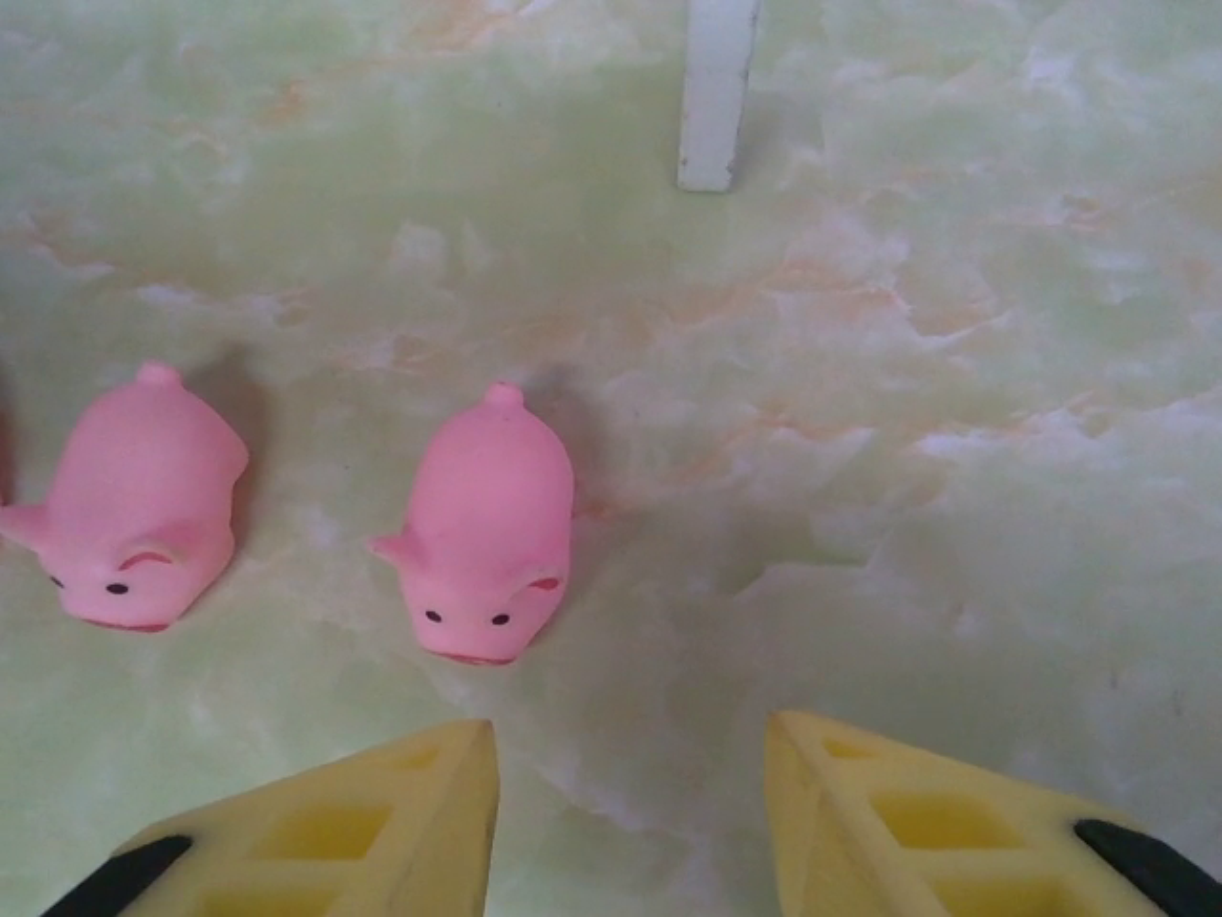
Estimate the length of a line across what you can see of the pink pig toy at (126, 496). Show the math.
Actual span: about 3.6 cm
Endpoints: (68, 438), (210, 580)
Apparent span = sqrt((210 - 68)^2 + (580 - 438)^2) = 201 px
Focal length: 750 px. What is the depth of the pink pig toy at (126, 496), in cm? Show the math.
Distance = focal length * actual span / apparent span = 750 * 3.6 / 201 = 13.4 cm
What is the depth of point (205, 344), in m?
0.166
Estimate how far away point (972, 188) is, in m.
0.171
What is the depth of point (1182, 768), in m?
0.136
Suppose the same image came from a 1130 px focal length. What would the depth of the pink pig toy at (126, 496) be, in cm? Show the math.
Distance = focal length * actual span / apparent span = 1130 * 3.6 / 201 = 20.2 cm
